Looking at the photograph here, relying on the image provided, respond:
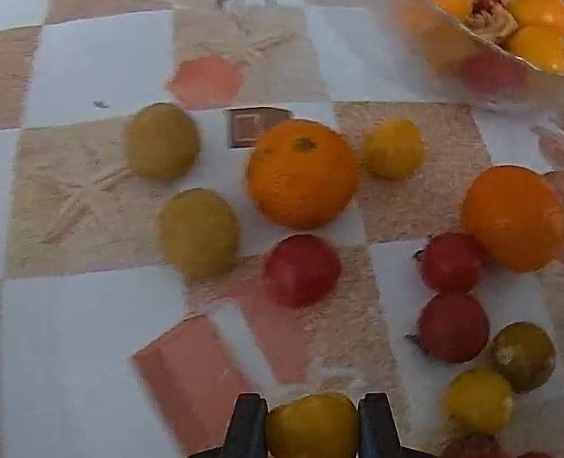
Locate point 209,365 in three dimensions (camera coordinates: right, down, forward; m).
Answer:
(-0.022, 0.041, 0.156)

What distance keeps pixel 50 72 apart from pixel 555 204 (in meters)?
0.21

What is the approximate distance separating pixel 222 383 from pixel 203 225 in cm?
4.7

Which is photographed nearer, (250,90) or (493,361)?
(493,361)

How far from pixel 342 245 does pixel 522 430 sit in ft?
0.29

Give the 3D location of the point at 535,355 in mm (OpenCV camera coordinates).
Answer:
(79, 39, 149)

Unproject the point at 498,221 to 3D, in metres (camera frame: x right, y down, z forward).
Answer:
(0.069, -0.003, 0.160)

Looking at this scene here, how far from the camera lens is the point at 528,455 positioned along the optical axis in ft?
0.45

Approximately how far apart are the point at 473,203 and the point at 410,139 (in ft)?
0.11

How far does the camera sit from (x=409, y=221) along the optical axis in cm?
18.9

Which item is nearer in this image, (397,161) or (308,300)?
(308,300)

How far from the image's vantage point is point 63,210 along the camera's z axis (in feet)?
0.58

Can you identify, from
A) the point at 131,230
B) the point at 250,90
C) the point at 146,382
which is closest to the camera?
the point at 146,382

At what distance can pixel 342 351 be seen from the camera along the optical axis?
163 mm

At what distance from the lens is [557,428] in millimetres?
155

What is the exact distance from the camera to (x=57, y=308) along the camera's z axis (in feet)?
0.52

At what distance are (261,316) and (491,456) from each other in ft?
0.27

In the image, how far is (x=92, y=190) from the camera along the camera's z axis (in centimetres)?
18.2

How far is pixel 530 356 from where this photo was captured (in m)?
0.15

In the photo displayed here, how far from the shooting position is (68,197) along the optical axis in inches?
7.07

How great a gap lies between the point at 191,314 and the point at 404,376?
2.77 inches

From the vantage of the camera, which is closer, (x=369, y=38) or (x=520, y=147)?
(x=520, y=147)

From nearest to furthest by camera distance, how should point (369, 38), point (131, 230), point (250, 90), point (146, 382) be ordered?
point (146, 382) → point (131, 230) → point (250, 90) → point (369, 38)
